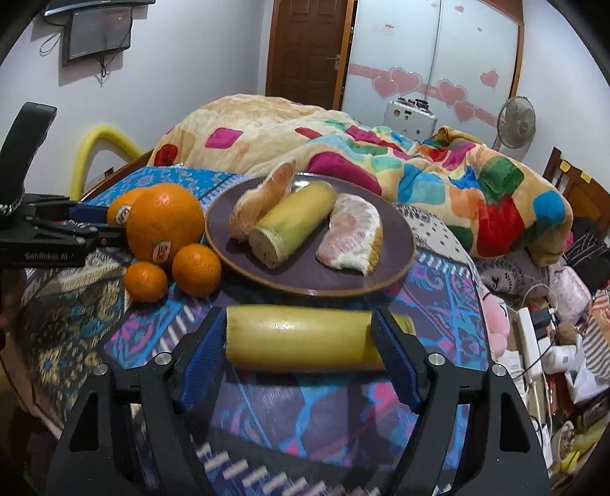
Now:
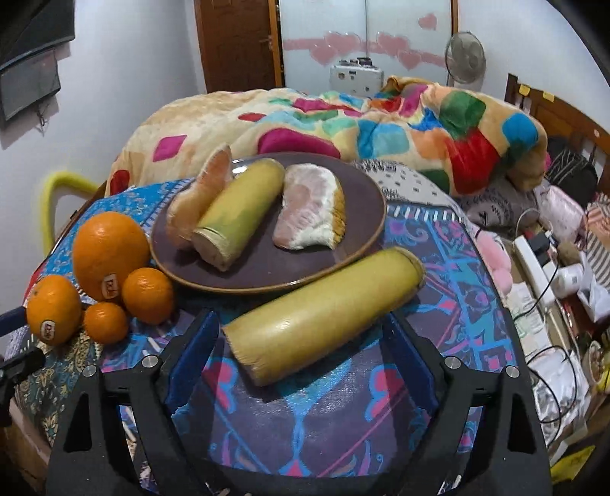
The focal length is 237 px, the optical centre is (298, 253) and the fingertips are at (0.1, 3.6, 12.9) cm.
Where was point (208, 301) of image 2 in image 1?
[250, 291]
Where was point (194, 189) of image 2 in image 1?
[260, 191]
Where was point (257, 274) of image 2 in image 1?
[298, 279]
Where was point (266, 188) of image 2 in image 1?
[320, 209]
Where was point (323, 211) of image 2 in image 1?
[365, 242]
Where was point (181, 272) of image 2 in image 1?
[233, 259]
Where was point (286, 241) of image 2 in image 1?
[328, 258]
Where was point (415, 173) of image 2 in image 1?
[445, 227]
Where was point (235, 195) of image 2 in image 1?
[294, 207]
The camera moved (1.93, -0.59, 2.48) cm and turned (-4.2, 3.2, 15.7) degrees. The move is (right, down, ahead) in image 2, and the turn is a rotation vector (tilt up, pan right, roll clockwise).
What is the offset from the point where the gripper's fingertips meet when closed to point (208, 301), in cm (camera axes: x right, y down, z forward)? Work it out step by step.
Match in image 1: (250, 291)
Lens distortion: too large to triangulate
Depth by eye ≈ 14.1 cm
Right of the camera ≈ -5.7 cm
Down from the camera ≈ 3.1 cm
Offset = (right, down, depth) − fingertips = (-5.7, 3.1, 14.1) − (0.1, 3.6, 12.9) = (-5.8, -0.5, 1.2) cm
Would closing now pinch that exact spot? no
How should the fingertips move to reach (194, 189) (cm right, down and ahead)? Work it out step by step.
Match in image 1: (260, 191)
Lens distortion: too large to triangulate
Depth by eye ≈ 15.2 cm
Right of the camera ≈ -7.3 cm
Down from the camera ≈ -4.5 cm
Offset = (right, down, depth) − fingertips = (-7.3, -4.5, 15.2) − (0.1, 3.6, 12.9) = (-7.4, -8.1, 2.3) cm
Would closing now pinch that exact spot? no
